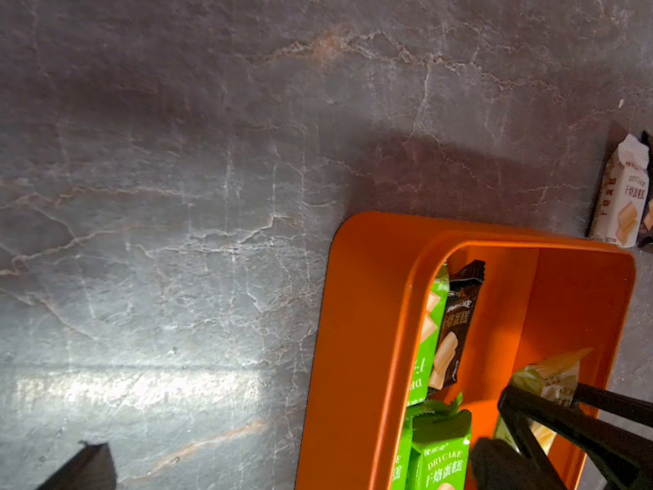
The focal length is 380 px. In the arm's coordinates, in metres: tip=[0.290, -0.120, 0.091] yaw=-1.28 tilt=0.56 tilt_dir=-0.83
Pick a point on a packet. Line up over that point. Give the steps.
Packet: at (465, 284)
Going straight down, the gripper lands at: (201, 330)
Error right in the picture ≈ 0.140 m
Error up in the picture ≈ 0.002 m
Picture right, in the arm's axes = (cos(yaw), sin(yaw)) = (cos(-1.28), sin(-1.28)) = (0.287, -0.958)
Picture up, in the arm's axes = (-sin(yaw), cos(yaw)) = (0.958, 0.287)
Move = error right × picture right + error up × picture up = 0.140 × (0.287, -0.958) + 0.002 × (0.958, 0.287) = (0.042, -0.134) m
Target = tip + move = (0.290, -0.120) + (0.042, -0.134) = (0.332, -0.254) m
Distance to move = √(0.042² + (-0.134)²) = 0.140 m
Lined up already (within 0.02 m)? 0.140 ≥ 0.02, so no
